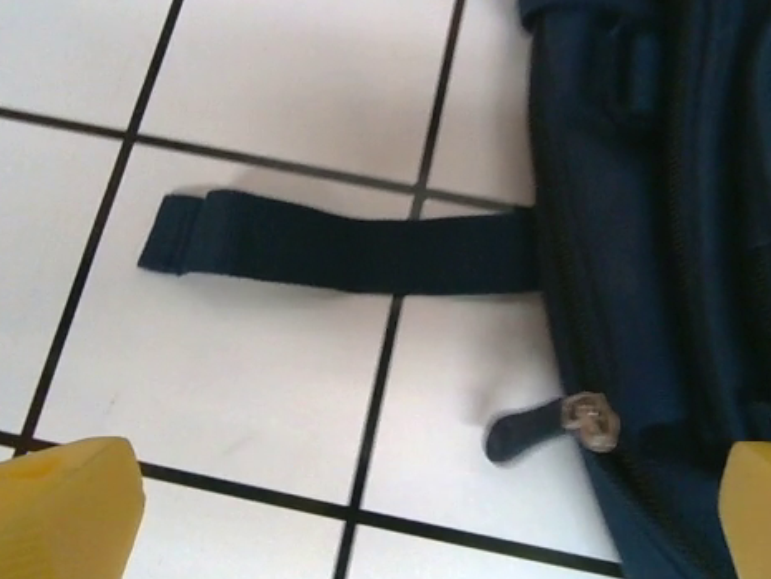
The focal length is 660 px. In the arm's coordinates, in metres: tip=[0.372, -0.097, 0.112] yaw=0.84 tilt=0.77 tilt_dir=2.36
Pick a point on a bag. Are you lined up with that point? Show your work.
Bag: at (737, 238)
Spot straight below the gripper: (414, 456)
Offset right in the picture ≈ 0.080 m
Offset up in the picture ≈ 0.053 m
Picture right, in the arm's axes = (cos(yaw), sin(yaw)) = (cos(0.84), sin(0.84)) = (0.667, 0.745)
Picture up, in the arm's axes = (-sin(yaw), cos(yaw)) = (-0.745, 0.667)
Move = offset right × picture right + offset up × picture up = 0.080 × (0.667, 0.745) + 0.053 × (-0.745, 0.667) = (0.014, 0.095) m
Goal = tip + move = (0.372, -0.097) + (0.014, 0.095) = (0.386, -0.002) m
Length of the move = √(0.014² + 0.095²) = 0.096 m
Lined up (within 0.02 m)? 0.096 ≥ 0.02, so no
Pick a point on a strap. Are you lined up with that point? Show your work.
Strap: at (229, 233)
Spot straight below the gripper: (414, 456)
Offset right in the picture ≈ -0.055 m
Offset up in the picture ≈ 0.063 m
Picture right, in the arm's axes = (cos(yaw), sin(yaw)) = (cos(0.84), sin(0.84)) = (0.667, 0.745)
Picture up, in the arm's axes = (-sin(yaw), cos(yaw)) = (-0.745, 0.667)
Move = offset right × picture right + offset up × picture up = -0.055 × (0.667, 0.745) + 0.063 × (-0.745, 0.667) = (-0.084, 0.001) m
Goal = tip + move = (0.372, -0.097) + (-0.084, 0.001) = (0.288, -0.096) m
Length of the move = √((-0.084)² + 0.001²) = 0.084 m
Lined up (within 0.02 m)? 0.084 ≥ 0.02, so no
